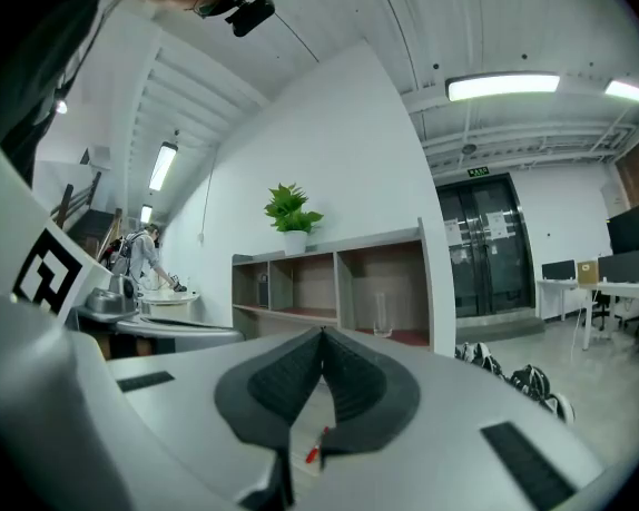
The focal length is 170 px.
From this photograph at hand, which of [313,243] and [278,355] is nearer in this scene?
[278,355]

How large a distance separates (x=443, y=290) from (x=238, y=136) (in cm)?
202.2

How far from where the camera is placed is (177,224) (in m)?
2.479

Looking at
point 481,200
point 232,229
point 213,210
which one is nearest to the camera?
point 232,229

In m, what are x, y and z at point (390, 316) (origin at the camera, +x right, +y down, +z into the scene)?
(0.232, 0.205, 0.516)

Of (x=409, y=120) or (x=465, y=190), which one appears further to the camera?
(x=465, y=190)

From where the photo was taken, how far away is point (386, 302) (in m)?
0.528

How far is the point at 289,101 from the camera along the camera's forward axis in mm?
986

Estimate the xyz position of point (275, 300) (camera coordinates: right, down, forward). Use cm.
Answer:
(-18.0, 18.3, 67.2)

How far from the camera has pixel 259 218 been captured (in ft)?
3.179

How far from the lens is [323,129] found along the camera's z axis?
0.760 metres

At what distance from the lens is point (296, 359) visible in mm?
81

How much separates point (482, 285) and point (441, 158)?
223.5cm

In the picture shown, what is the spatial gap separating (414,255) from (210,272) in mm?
1508

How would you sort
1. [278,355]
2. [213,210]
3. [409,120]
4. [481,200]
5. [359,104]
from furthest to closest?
[481,200], [213,210], [359,104], [409,120], [278,355]

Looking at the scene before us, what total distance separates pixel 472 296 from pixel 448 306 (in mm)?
2903

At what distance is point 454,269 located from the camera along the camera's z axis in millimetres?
2444

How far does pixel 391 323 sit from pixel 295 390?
52.4 centimetres

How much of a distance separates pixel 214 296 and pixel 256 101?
1720 millimetres

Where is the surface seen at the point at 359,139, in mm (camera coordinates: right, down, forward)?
(172, -513, 639)

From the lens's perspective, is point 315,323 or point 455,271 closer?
point 315,323

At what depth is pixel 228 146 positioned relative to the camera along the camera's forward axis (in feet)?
4.954

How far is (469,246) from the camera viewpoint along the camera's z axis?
231.9 cm
